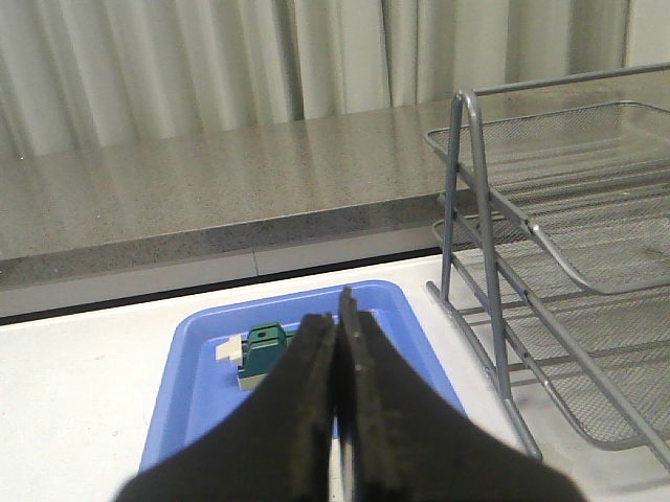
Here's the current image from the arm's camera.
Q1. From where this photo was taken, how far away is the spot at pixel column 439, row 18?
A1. The spot at pixel column 439, row 18 lies at roughly 120.3 cm from the camera.

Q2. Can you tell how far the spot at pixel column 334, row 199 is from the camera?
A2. The distance from the camera to the spot at pixel column 334, row 199 is 73.3 cm.

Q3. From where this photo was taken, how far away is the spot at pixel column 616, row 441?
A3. The image puts the spot at pixel column 616, row 441 at a depth of 35.8 cm.

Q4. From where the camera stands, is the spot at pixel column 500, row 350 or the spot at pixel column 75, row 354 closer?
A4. Of the spot at pixel column 500, row 350 and the spot at pixel column 75, row 354, nearest the camera position is the spot at pixel column 500, row 350.

